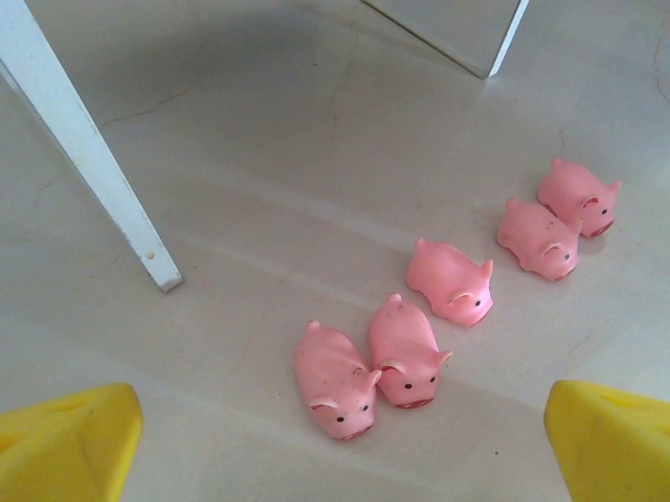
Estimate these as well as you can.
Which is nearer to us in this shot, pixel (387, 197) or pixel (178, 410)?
I'd say pixel (178, 410).
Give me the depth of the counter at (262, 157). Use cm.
Looks like 26.4 centimeters.
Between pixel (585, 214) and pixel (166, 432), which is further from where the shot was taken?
I think pixel (585, 214).
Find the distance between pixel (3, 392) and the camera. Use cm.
Maybe 18.0 centimeters.
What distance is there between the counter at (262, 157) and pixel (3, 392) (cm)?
That's roughly 17.9 centimeters.
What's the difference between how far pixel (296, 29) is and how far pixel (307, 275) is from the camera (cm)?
by 12.0 centimeters
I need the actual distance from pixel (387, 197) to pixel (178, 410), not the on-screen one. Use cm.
approx 16.3 centimeters
